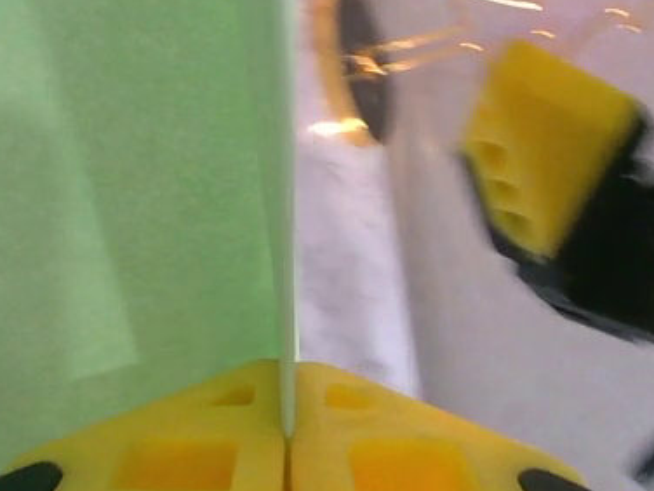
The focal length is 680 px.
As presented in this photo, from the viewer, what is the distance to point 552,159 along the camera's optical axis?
195 millimetres

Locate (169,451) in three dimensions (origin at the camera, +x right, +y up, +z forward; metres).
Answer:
(-0.016, -0.021, 0.071)

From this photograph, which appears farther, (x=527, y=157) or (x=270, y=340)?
(x=527, y=157)

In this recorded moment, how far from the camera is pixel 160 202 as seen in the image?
0.138m

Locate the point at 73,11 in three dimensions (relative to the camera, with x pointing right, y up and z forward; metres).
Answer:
(-0.052, 0.048, 0.132)

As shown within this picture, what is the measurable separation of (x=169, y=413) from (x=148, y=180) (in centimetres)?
7.3

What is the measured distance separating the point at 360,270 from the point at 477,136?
41.1cm

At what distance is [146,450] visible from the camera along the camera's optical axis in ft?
0.230

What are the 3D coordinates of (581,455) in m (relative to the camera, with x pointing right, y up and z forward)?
(0.244, -0.200, 0.688)

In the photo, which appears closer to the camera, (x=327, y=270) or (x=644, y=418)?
(x=327, y=270)

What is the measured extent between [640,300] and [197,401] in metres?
0.159

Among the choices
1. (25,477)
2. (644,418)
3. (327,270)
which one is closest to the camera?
(25,477)

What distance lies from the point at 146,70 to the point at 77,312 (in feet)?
0.170

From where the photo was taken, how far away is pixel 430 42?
72.4 cm

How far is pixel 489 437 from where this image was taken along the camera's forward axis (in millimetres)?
72

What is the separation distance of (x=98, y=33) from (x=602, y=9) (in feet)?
2.115

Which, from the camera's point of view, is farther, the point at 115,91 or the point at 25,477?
the point at 115,91

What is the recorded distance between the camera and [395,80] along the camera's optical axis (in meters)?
0.739

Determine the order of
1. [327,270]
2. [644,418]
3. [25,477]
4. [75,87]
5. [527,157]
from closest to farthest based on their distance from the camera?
[25,477] < [75,87] < [527,157] < [327,270] < [644,418]

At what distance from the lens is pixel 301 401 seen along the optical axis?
0.256 ft

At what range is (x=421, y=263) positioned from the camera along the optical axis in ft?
2.377

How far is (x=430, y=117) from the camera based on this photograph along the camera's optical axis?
727 mm

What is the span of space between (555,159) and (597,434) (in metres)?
0.561
